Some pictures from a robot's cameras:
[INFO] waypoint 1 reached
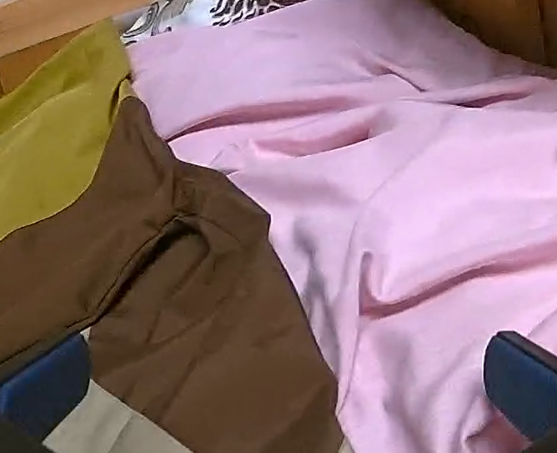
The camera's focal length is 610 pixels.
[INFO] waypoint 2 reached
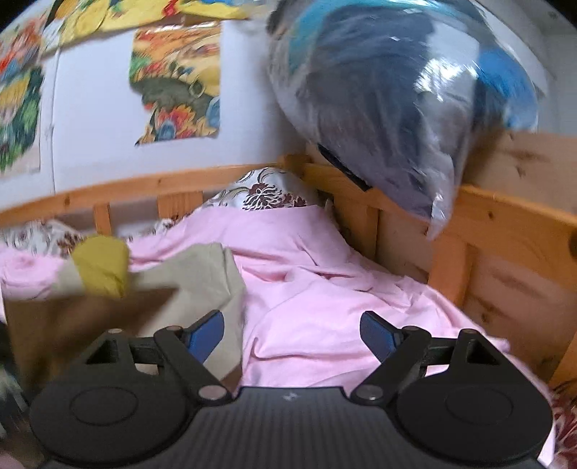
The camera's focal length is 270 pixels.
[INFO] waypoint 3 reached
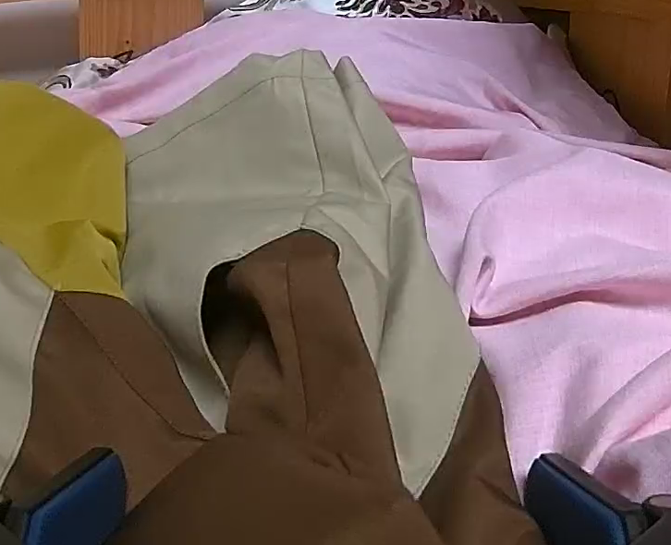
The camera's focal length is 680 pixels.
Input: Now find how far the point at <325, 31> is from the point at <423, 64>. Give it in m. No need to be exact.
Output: The segment joining the point at <423, 64> and the point at <325, 31> has a length of 0.07 m.
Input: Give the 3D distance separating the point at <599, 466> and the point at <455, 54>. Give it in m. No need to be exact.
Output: Between the point at <599, 466> and the point at <455, 54>, the distance is 0.33 m.
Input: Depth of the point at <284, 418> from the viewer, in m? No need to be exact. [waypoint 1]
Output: The point at <284, 418> appears at a camera distance of 0.20 m.
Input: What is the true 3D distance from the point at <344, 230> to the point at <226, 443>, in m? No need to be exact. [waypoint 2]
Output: In the real scene, the point at <344, 230> and the point at <226, 443> are separated by 0.46 m, point to point.
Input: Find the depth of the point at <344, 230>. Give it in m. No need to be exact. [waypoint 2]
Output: The range from the camera to the point at <344, 230> is 0.48 m.
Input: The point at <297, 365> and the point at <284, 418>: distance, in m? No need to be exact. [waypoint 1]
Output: Measured point to point, the point at <297, 365> and the point at <284, 418> are 0.02 m apart.
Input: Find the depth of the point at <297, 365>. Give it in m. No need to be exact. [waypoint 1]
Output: The depth of the point at <297, 365> is 0.21 m.
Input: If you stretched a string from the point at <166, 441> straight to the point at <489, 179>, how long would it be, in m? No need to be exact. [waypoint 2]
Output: Taking depth into account, the point at <166, 441> and the point at <489, 179> are 0.28 m apart.
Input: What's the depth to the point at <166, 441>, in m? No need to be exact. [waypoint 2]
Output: Looking through the camera, the point at <166, 441> is about 0.04 m away.
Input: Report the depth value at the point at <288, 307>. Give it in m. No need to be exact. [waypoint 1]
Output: The point at <288, 307> is at a depth of 0.24 m.
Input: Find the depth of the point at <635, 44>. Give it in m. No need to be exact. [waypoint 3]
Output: In camera coordinates, the point at <635, 44> has a depth of 0.40 m.
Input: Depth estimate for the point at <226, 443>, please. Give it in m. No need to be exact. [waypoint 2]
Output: The camera sees the point at <226, 443> at a depth of 0.04 m.
